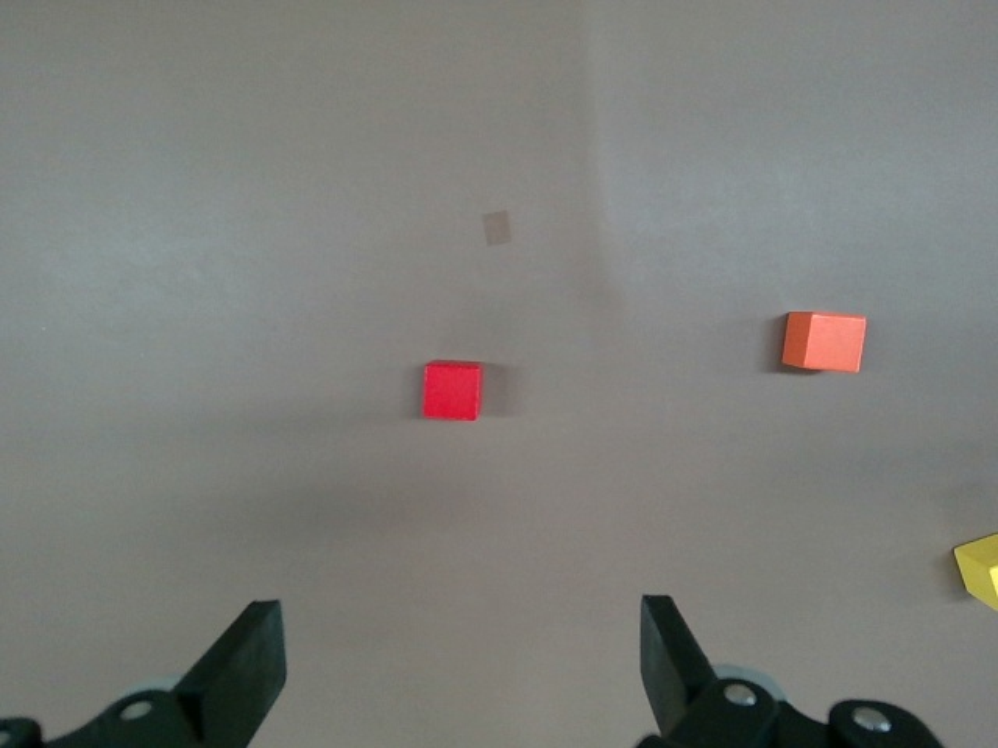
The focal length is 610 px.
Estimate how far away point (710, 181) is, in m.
0.552
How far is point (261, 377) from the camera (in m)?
0.589
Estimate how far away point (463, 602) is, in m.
0.610
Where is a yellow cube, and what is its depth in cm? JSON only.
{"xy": [975, 557], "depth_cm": 56.4}
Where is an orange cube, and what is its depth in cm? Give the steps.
Pixel: (822, 342)
Endpoints: (821, 370), (827, 313)
Apparent size = √((827 − 821)² + (370 − 313)²) = 57 px
Actual size ≈ 5.0 cm
Depth = focal length × actual size ÷ apparent size = 610 × 5.0 ÷ 57 = 53.5 cm
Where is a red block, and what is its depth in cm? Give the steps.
Pixel: (452, 382)
Endpoints: (451, 418), (454, 362)
Apparent size = √((454 − 451)² + (418 − 362)²) = 56 px
Actual size ≈ 5.0 cm
Depth = focal length × actual size ÷ apparent size = 610 × 5.0 ÷ 56 = 54.5 cm
